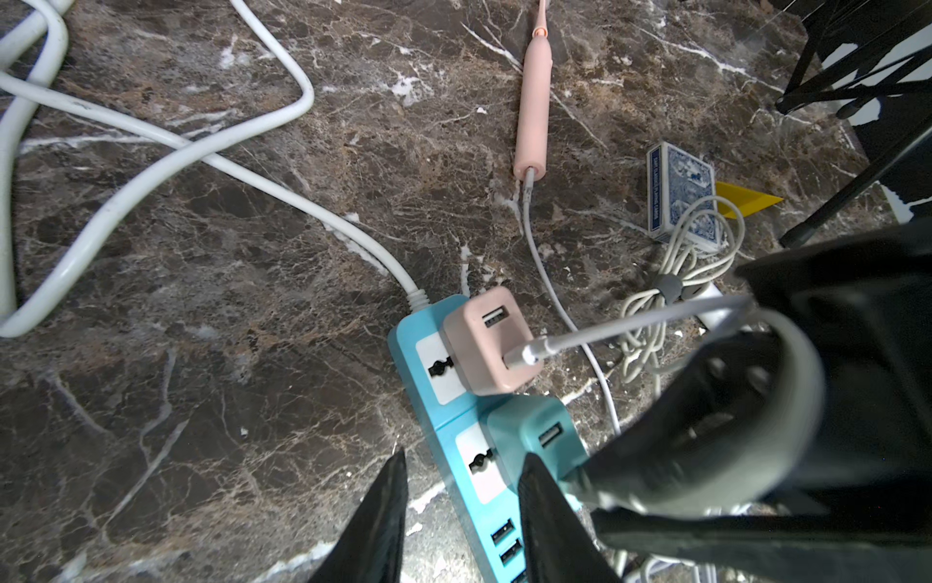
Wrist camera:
What would it take, sideways and vertically, for the arm to point at the pink electric toothbrush at (539, 61)? A rough figure will do. Reply in plain English. Answer: 0.07 meters to the right and 0.12 meters up should do it.
Would the pink electric toothbrush at (539, 61) remain out ahead of the end effector after it moves 0.64 meters forward? Answer: no
Current distance from fingertips to the yellow block at (752, 201)? A rough figure will do. Reply in plain English. Answer: Estimated at 0.37 meters.
